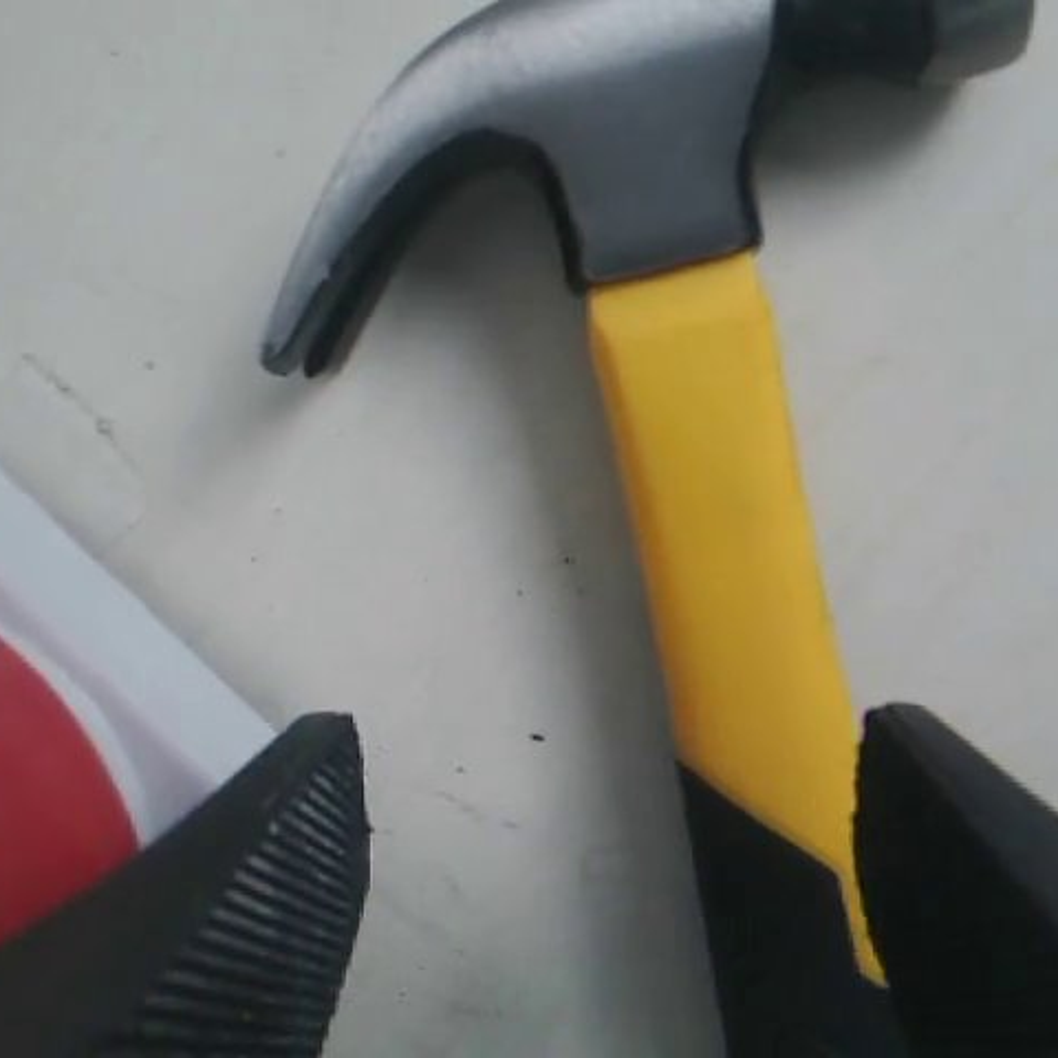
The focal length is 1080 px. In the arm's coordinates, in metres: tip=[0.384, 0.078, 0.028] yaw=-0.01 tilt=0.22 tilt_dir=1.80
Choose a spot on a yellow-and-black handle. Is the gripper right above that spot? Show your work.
Yellow-and-black handle: pixel (695, 510)
Where the gripper would land: (621, 663)
Error right in the image ≈ 0.009 m
Error up in the image ≈ 0.028 m
Image right, in the arm's axes = (cos(yaw), sin(yaw)) = (cos(-0.01), sin(-0.01)) = (1.000, -0.010)
Image up, in the arm's axes = (-sin(yaw), cos(yaw)) = (0.010, 1.000)
Move = error right · image right + error up · image up = 0.009 · (1.000, -0.010) + 0.028 · (0.010, 1.000) = (0.009, 0.028) m
Target = tip + move = (0.384, 0.078) + (0.009, 0.028) = (0.393, 0.106) m
Length of the move = √(0.009² + 0.028²) = 0.029 m
Lined up (within 0.02 m)? 0.029 ≥ 0.02, so no
